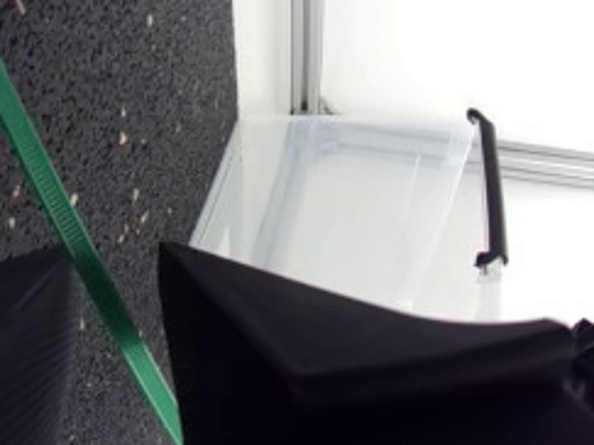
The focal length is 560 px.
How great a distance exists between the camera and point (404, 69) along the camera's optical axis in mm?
801

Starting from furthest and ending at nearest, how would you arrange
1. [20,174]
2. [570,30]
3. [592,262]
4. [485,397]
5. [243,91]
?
[592,262] > [570,30] > [243,91] > [20,174] > [485,397]

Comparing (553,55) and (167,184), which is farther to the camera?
(553,55)

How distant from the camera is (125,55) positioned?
18.9 centimetres

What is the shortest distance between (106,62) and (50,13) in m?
0.04

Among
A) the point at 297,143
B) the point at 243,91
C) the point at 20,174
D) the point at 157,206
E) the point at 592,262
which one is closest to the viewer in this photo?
the point at 20,174

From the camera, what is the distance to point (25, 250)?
148 mm

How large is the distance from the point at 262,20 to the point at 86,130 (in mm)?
396

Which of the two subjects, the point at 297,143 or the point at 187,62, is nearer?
the point at 187,62

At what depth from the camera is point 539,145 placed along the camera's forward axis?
85.9 cm

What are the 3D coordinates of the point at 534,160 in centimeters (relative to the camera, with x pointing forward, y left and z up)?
(84.8, -39.2, 7.9)

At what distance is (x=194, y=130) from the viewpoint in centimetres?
29.7

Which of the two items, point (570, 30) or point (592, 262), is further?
point (592, 262)

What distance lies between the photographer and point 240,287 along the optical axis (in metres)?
0.07

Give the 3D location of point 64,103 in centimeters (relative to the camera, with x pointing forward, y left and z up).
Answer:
(15.4, 6.9, 3.5)

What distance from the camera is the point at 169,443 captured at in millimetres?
405

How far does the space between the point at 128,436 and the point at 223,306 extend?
0.876ft

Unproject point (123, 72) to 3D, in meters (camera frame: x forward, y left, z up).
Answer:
(0.190, 0.063, 0.055)

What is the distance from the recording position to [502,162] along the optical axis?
85.3cm

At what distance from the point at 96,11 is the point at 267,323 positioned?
141 mm

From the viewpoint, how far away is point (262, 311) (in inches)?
2.53

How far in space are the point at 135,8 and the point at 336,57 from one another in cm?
64.4

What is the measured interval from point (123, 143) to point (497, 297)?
201 mm
